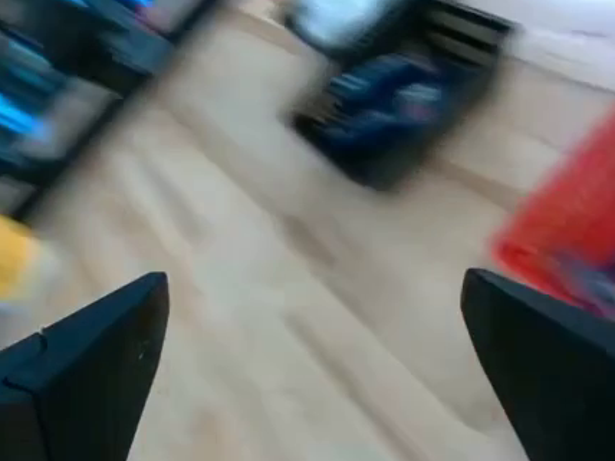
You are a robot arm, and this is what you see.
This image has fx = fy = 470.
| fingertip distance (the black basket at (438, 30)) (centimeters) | 34.5 |
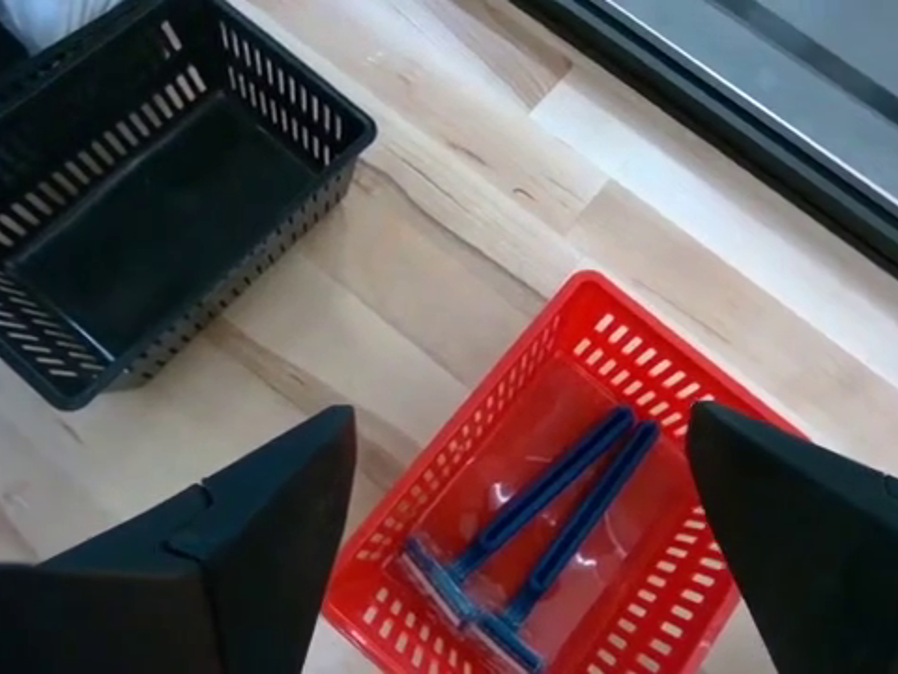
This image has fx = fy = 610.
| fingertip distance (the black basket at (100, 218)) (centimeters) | 25.7 |
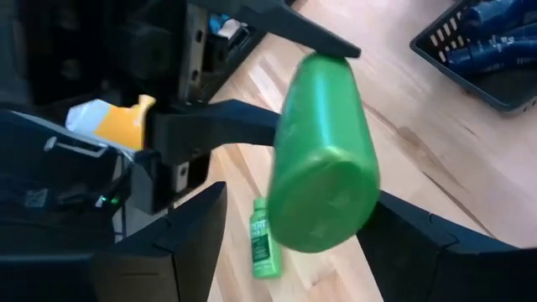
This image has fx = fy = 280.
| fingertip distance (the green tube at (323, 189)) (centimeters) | 4.0 |
